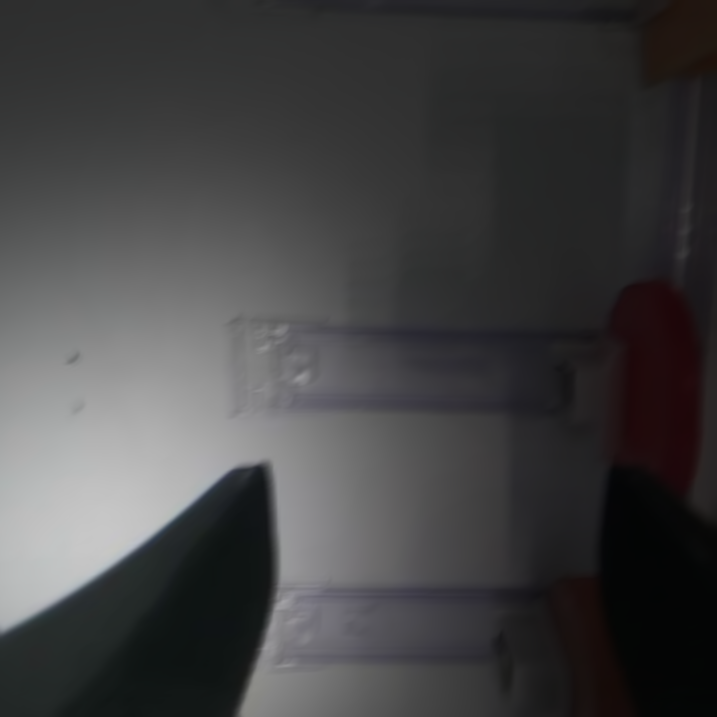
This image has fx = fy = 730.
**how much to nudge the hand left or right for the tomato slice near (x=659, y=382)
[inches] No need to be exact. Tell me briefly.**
Roughly 3 inches right for the tomato slice near (x=659, y=382).

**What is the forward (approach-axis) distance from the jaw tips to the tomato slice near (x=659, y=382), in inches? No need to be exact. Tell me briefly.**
The tomato slice near (x=659, y=382): 4 inches.

